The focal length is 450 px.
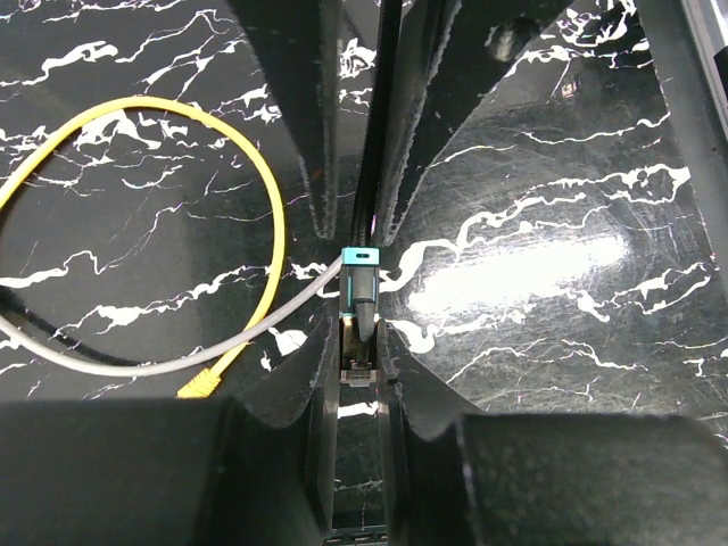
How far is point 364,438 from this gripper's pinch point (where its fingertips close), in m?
0.13

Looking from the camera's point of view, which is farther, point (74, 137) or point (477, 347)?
point (74, 137)

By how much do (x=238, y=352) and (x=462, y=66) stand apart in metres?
0.22

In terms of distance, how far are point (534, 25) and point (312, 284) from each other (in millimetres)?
203

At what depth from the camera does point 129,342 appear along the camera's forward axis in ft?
0.90

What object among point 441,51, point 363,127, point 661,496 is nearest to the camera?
point 661,496

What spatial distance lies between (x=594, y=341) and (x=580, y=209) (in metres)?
0.08

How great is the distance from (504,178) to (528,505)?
261 mm

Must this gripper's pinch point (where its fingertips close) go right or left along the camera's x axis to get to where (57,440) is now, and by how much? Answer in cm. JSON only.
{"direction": "left", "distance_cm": 2.1}

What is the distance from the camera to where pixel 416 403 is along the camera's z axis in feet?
0.27

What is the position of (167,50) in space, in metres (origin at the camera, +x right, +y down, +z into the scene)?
(-0.131, -0.151, 0.292)

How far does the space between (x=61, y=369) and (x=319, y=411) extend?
0.26 m

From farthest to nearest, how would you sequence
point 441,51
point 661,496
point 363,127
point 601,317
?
point 363,127 > point 601,317 > point 441,51 > point 661,496

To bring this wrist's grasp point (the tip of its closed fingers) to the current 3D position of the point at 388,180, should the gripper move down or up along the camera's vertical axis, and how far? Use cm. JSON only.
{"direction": "up", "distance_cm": 4.5}

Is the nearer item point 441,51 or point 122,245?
point 441,51

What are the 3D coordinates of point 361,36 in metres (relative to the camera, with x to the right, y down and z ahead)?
(-0.003, -0.155, 0.283)

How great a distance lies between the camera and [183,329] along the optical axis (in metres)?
0.27

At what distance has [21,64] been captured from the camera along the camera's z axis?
297 mm

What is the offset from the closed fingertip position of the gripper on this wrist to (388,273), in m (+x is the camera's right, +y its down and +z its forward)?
(0.016, -0.021, 0.118)

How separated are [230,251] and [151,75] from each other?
5.19 inches

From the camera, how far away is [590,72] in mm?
272

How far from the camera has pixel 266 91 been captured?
284mm

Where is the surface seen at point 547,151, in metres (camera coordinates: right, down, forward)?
(0.111, -0.076, 0.269)

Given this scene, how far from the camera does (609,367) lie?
0.25 metres

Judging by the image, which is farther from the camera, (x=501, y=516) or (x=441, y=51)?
(x=441, y=51)

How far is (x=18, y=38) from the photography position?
0.983 ft

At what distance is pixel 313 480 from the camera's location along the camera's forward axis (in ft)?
0.29
